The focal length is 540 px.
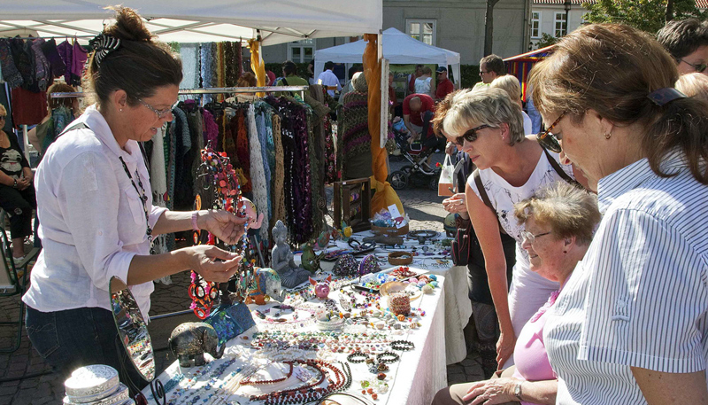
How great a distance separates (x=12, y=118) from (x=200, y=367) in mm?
5803

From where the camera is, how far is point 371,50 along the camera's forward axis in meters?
5.20

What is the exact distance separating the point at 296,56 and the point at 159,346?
1922 cm

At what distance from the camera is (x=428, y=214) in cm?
709

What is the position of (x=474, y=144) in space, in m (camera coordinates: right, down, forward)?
(0.50, -0.24, 2.27)

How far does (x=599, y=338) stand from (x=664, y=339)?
0.09 meters

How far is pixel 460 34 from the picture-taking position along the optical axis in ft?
73.6

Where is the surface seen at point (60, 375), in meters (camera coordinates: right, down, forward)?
(-0.90, 0.53, 1.66)

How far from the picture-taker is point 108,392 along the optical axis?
121 centimetres

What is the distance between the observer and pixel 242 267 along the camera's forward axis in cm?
240

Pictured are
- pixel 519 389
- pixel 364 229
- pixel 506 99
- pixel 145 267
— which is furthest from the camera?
pixel 364 229

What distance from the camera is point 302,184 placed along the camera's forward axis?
4762 millimetres

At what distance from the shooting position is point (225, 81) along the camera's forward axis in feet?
20.0

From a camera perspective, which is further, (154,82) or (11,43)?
(11,43)

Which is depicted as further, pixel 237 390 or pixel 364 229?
pixel 364 229

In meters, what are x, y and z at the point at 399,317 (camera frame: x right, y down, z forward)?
(0.20, 0.51, 2.40)

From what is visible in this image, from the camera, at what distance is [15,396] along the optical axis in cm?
315

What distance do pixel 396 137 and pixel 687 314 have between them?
8.04m

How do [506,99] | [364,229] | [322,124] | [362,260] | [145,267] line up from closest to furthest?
[145,267], [506,99], [362,260], [364,229], [322,124]

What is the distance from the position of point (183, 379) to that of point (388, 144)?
4587 mm

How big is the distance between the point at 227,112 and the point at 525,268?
292 centimetres

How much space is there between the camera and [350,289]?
9.46 ft

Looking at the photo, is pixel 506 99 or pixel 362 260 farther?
pixel 362 260
